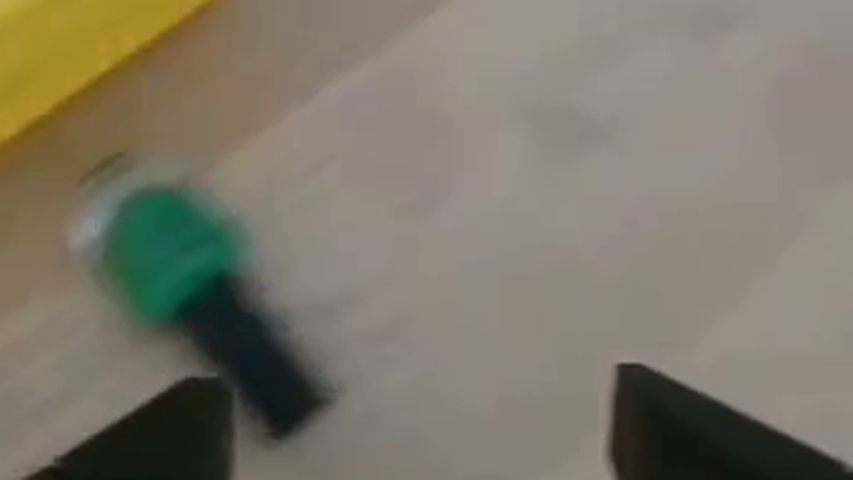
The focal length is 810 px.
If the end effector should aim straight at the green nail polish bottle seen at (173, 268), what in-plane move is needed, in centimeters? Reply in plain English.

The alignment correction needed for the green nail polish bottle seen at (173, 268) in the gripper's frame is 4.2 cm left and 0.1 cm up.

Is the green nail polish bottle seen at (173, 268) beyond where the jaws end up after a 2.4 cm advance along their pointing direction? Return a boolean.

true

